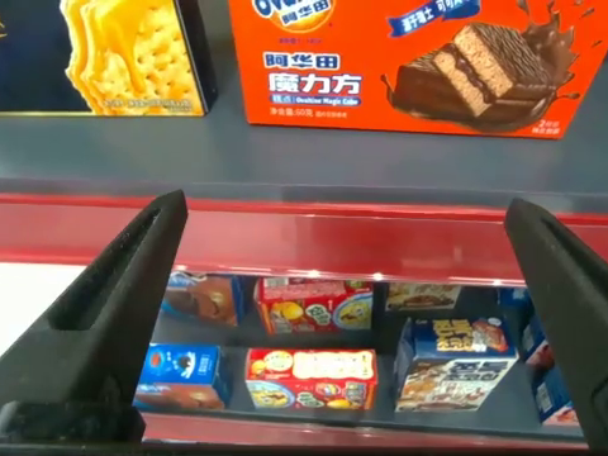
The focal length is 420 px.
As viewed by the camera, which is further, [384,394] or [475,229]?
[384,394]

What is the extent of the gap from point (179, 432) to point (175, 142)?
1.352 ft

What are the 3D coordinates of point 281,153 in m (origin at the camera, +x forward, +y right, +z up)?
(0.231, -0.012, 0.041)

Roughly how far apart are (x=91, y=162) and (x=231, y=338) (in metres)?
0.39

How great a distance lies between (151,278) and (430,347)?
37.1cm

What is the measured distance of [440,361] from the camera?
16.43 inches

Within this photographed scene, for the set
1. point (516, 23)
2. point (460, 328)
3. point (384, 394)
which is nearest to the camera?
point (516, 23)

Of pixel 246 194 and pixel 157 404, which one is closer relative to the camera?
pixel 246 194

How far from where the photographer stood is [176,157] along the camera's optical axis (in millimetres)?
230

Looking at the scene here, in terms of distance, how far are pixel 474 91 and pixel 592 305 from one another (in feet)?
0.55

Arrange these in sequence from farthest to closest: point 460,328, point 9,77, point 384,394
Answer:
1. point 384,394
2. point 460,328
3. point 9,77

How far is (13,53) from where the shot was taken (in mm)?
223

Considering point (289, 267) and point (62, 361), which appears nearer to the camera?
point (62, 361)

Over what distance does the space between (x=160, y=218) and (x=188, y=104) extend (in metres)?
0.15

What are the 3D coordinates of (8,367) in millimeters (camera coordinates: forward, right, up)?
(72, -51, -24)

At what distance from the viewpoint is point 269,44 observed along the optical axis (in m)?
0.21

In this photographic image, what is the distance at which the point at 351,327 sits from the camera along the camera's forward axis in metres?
0.57

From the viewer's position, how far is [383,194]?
0.705 ft

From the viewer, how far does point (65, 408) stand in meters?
0.07

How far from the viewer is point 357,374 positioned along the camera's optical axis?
467 mm

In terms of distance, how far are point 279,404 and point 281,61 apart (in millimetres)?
413

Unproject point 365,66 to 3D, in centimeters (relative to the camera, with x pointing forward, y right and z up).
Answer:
(21.8, 3.2, 8.4)

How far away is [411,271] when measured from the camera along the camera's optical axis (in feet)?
0.72
